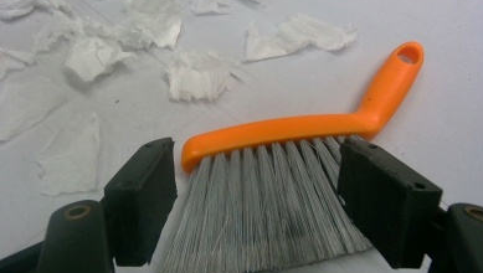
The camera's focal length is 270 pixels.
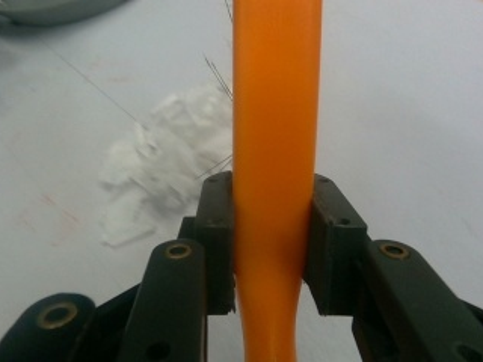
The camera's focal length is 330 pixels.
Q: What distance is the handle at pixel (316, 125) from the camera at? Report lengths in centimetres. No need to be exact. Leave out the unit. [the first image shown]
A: 16
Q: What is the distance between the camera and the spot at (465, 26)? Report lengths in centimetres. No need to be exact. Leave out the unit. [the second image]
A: 29
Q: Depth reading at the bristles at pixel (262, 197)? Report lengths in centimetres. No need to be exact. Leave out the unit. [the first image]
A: 13
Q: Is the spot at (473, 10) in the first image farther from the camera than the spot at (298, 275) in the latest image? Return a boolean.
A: true
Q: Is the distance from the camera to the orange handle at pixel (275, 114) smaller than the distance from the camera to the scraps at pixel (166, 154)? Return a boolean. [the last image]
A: true
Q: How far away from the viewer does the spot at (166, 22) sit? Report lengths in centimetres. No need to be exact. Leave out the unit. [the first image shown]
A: 24
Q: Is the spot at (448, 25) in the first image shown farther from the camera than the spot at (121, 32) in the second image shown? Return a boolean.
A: false
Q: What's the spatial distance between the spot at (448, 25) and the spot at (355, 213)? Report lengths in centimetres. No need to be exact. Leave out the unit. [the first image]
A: 26
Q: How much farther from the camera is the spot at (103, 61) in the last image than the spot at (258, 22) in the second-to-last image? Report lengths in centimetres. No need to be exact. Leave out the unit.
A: 7
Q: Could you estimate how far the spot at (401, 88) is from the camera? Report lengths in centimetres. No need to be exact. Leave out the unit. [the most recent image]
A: 26
